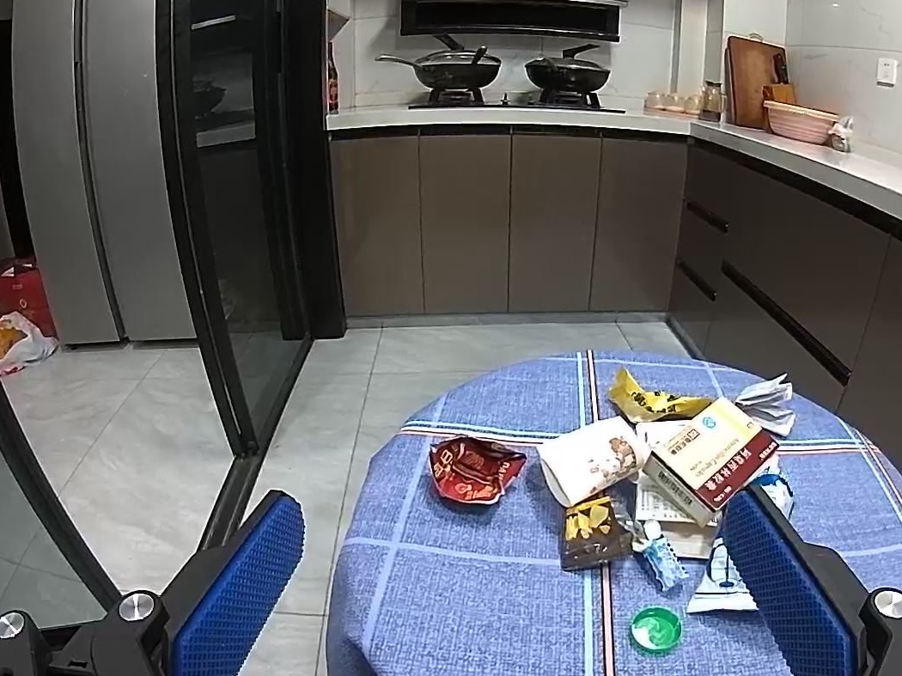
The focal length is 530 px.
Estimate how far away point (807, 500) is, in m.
0.445
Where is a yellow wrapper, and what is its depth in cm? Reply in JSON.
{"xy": [643, 404], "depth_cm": 54.6}
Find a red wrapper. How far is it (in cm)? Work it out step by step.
Location: (472, 471)
Endpoints: (429, 462), (512, 480)
Apparent size = sqrt((512 - 429)^2 + (480 - 462)^2) = 85 px
Physical size: about 7.4 cm
Depth = focal length * physical size / apparent size = 530 * 7.4 / 85 = 46.1 cm
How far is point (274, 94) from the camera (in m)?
1.375
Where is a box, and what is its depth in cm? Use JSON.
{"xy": [701, 466], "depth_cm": 40.5}
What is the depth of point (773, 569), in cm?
8.8
